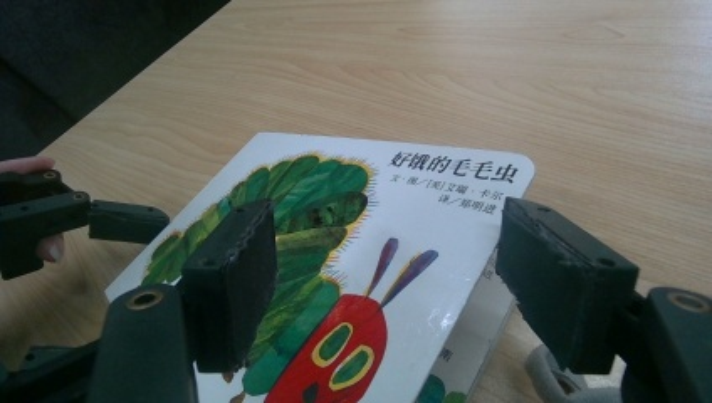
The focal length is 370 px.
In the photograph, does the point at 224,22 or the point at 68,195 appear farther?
the point at 224,22

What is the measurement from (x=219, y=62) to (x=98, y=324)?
0.281 m

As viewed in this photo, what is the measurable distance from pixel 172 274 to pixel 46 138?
1047 millimetres

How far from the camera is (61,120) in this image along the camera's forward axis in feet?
3.091

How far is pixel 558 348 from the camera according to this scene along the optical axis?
75mm

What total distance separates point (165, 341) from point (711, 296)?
0.160 m

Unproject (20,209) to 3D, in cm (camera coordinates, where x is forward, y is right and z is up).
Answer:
(17.9, -16.5, -0.3)

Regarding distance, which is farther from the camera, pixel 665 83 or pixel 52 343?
pixel 52 343

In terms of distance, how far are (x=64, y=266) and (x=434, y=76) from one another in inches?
11.15

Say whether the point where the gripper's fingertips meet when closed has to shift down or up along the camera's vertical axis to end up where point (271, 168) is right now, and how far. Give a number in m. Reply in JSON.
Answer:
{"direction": "up", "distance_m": 0.027}

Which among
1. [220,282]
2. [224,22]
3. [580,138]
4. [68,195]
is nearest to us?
[220,282]

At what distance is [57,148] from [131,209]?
10.34 inches

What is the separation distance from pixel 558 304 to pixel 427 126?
154 mm

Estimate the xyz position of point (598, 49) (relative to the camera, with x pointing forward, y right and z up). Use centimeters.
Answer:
(20.8, 14.1, 8.8)

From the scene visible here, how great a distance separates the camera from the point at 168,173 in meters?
0.279

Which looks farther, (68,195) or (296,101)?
(296,101)

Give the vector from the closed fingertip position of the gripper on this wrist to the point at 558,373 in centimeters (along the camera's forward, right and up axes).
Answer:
(0.3, 5.6, -4.6)

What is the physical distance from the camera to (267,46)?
1.205 feet

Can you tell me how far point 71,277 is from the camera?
0.238 metres

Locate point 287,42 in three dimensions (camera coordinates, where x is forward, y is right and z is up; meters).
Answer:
(0.355, -0.065, 0.156)

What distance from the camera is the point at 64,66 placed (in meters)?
0.915

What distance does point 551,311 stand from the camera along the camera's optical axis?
78 millimetres

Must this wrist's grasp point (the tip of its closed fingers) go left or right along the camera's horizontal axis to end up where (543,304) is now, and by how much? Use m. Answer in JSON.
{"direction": "right", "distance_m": 0.033}

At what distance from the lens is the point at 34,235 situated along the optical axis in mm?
181

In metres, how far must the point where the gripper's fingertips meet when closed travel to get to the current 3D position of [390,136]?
0.118

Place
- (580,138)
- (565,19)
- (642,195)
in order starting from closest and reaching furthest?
(642,195)
(580,138)
(565,19)

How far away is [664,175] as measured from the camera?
5.89 inches
